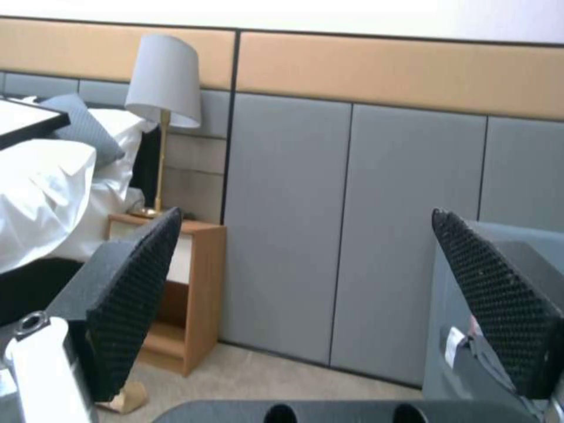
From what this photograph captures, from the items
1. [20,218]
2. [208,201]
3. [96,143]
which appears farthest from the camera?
[208,201]

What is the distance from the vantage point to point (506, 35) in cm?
118.9

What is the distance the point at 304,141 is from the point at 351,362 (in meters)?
0.82

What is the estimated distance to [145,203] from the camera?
4.767 ft

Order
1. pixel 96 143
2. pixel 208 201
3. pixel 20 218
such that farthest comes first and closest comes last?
pixel 208 201 → pixel 96 143 → pixel 20 218

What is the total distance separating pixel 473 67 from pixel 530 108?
26.0 centimetres

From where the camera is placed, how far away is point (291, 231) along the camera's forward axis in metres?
1.39

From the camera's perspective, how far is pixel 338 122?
51.86 inches

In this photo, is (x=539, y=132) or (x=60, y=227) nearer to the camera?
(x=60, y=227)

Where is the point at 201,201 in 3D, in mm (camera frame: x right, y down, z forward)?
(-413, -41, 1464)

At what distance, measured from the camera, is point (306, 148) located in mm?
1354

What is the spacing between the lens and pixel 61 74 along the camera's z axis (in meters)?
1.58

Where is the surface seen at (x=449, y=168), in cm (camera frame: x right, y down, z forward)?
(72.4, -14.0, 122.6)

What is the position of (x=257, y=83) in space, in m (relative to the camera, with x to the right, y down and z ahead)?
(-0.121, -0.471, 1.391)

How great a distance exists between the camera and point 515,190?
117.2cm

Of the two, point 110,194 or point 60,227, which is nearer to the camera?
point 60,227

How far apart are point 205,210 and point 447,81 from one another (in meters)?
1.21

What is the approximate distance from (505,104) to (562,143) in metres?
0.23

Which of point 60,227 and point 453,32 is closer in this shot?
point 60,227

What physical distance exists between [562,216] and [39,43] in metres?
2.65

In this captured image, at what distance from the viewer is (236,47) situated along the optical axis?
1.40 m

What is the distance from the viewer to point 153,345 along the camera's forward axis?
1.21 meters

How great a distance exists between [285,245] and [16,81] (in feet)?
5.60
